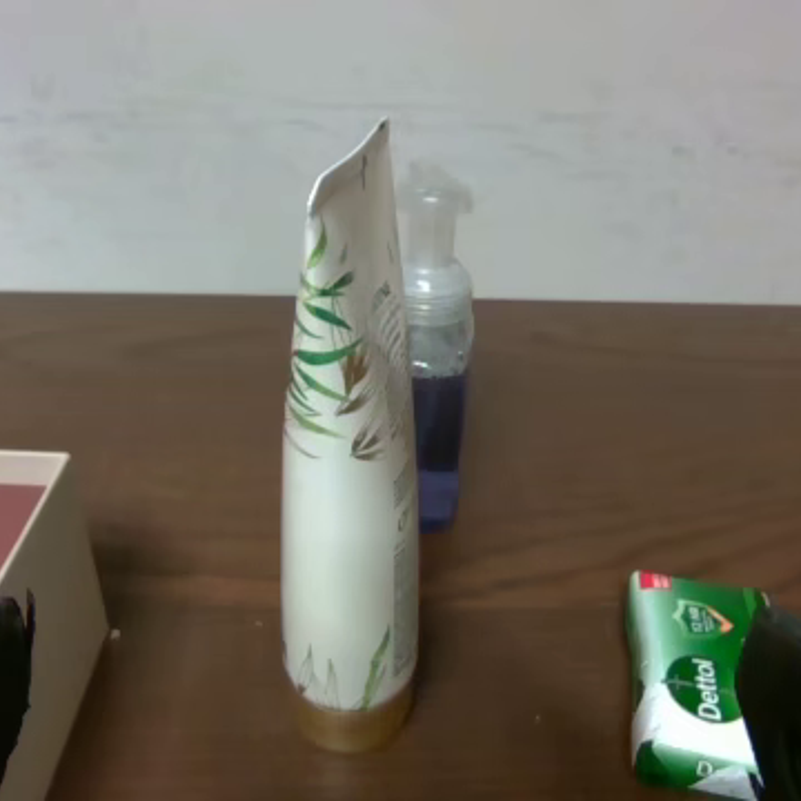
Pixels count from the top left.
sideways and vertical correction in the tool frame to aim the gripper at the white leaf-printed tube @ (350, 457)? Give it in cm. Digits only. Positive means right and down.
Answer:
(-0.9, +2.8)
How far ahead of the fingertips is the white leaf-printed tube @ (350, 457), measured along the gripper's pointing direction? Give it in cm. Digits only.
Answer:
10.4
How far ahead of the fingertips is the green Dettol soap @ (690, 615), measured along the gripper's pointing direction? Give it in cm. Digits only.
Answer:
15.7
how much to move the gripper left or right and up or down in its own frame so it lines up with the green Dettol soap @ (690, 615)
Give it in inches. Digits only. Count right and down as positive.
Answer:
(+4.9, +5.1)
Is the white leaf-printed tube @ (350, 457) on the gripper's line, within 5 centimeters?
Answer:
yes
